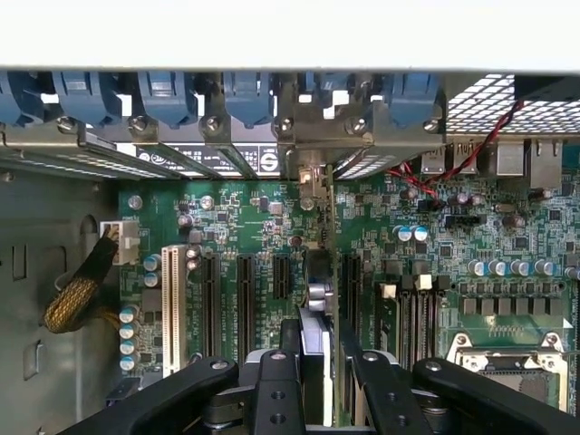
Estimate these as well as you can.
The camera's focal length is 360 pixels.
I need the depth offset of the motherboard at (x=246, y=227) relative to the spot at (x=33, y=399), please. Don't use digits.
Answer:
Sixty-one millimetres.
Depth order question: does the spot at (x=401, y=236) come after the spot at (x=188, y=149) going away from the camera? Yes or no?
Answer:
Yes.
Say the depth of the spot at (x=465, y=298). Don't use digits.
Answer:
Two hundred ten millimetres.
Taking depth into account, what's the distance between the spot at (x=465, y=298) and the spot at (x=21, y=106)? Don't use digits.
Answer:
Two hundred twenty-three millimetres.
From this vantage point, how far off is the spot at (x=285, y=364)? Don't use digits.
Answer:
One hundred three millimetres.
